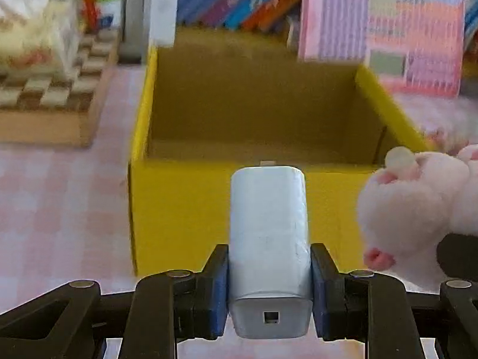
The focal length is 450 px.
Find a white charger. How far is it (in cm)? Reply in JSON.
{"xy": [269, 230], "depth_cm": 13.4}
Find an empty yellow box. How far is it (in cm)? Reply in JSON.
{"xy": [178, 212], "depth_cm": 30.5}
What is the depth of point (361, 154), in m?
0.486
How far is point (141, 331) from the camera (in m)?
0.075
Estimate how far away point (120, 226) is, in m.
0.385
